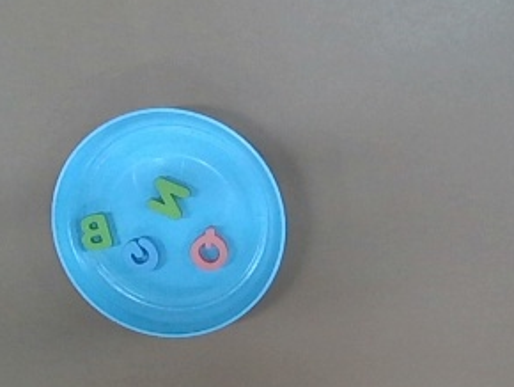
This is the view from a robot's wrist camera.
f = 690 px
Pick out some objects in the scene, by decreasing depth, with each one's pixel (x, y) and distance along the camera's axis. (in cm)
- blue plate: [167, 222]; 59.9 cm
- green letter: [94, 231]; 59.6 cm
- green letter: [171, 190]; 58.7 cm

